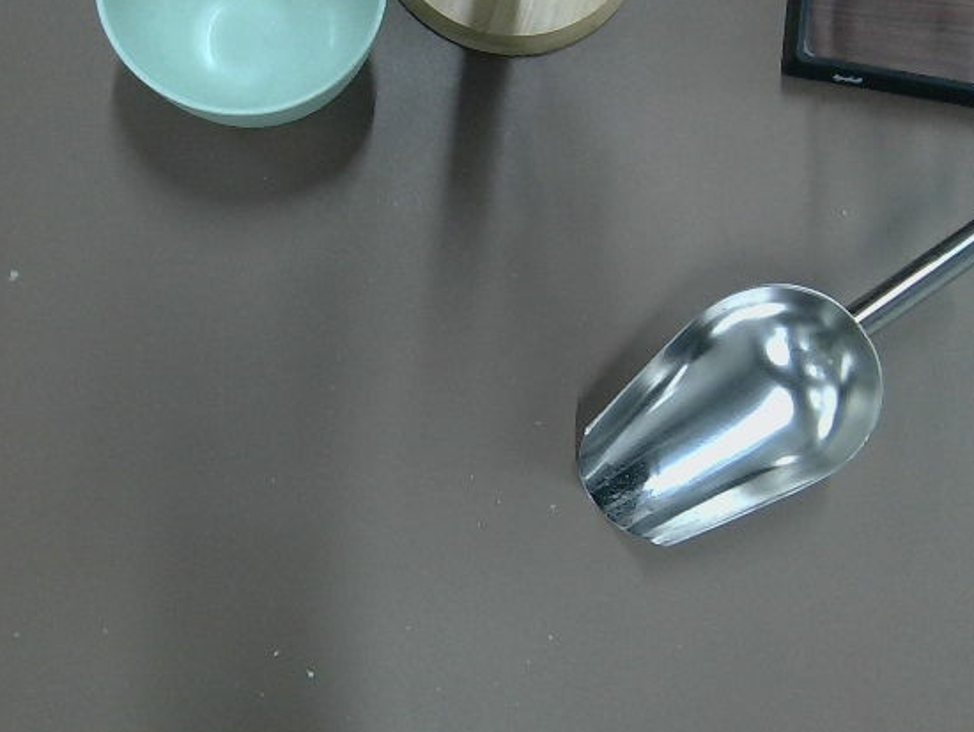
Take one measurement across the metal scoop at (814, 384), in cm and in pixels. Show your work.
Actual size: about 9.1 cm
Endpoints: (768, 285), (849, 458)
Size in the image = sqrt((849 - 768)^2 + (458 - 285)^2) = 191 px
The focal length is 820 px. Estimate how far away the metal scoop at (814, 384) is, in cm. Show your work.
Distance from the camera = focal length * actual size / size in the image = 820 * 9.1 / 191 = 39.1 cm
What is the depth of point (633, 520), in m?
0.401
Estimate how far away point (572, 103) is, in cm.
44.3
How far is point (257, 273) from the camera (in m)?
0.419
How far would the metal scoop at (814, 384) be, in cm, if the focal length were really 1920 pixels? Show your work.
Distance from the camera = focal length * actual size / size in the image = 1920 * 9.1 / 191 = 91.5 cm
